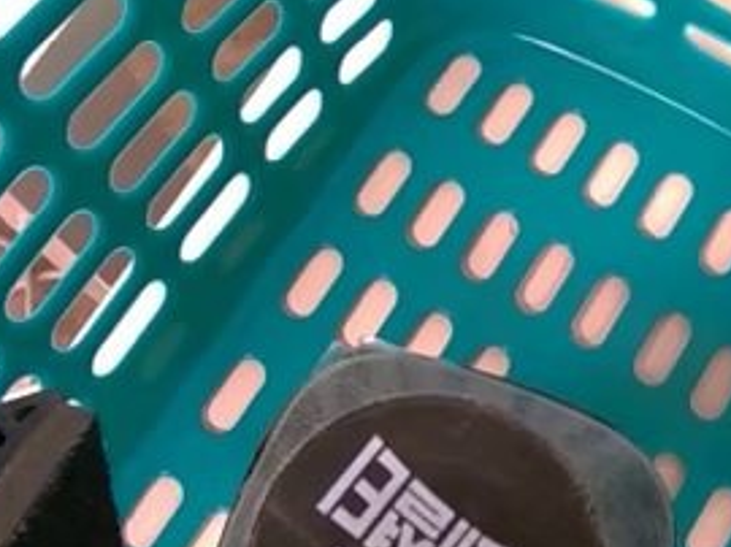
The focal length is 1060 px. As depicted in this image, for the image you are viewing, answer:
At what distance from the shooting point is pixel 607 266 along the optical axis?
0.291m

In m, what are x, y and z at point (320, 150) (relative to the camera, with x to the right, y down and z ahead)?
(-0.011, -0.033, 0.295)

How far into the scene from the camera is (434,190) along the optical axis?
0.989 feet

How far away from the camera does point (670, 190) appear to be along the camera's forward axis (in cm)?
29.6

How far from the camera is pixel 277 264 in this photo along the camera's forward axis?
0.976 ft

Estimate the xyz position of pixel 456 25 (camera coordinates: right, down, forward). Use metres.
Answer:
(0.027, -0.072, 0.311)

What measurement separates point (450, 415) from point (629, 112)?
207mm

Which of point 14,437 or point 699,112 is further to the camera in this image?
point 699,112

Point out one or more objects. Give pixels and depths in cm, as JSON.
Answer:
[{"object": "basket", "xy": [607, 142], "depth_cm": 30.2}]

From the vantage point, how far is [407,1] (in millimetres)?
294

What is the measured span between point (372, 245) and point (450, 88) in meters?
0.053

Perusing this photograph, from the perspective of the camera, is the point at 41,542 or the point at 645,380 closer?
the point at 41,542

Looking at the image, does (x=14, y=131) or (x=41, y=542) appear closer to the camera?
(x=41, y=542)

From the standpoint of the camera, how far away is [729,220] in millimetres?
292

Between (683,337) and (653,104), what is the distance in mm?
70

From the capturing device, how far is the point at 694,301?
0.937 feet

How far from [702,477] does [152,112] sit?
0.539 ft

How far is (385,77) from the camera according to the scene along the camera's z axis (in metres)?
0.305
